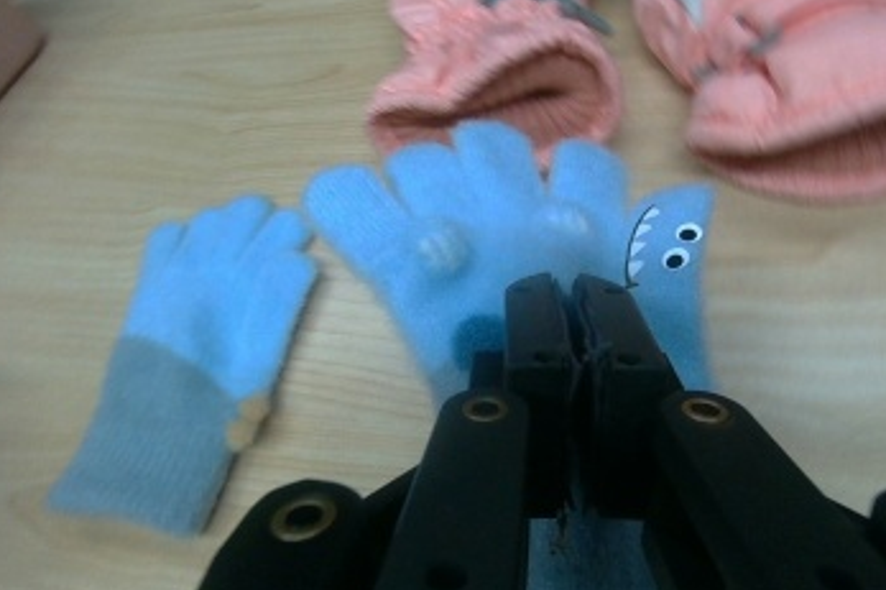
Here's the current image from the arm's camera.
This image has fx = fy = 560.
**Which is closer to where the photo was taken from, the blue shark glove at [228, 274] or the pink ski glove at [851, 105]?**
pink ski glove

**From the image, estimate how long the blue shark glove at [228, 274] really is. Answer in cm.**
13.1

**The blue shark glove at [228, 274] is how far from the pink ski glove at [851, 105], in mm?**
224

